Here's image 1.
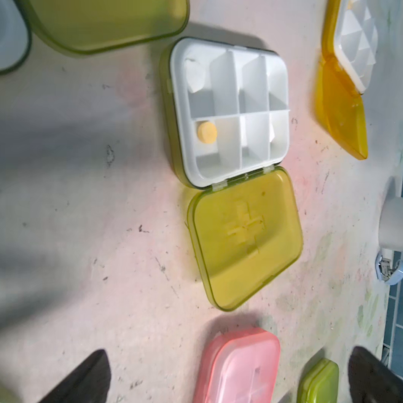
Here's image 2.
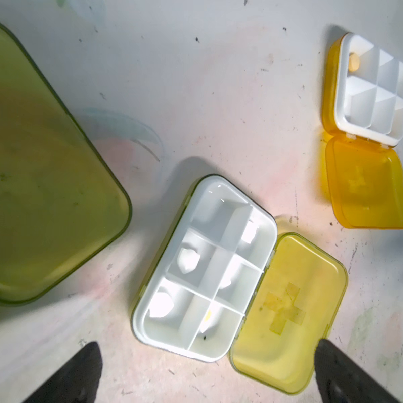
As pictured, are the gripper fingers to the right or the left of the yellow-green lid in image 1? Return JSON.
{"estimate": "right"}
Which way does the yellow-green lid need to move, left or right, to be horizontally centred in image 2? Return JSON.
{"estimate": "left"}
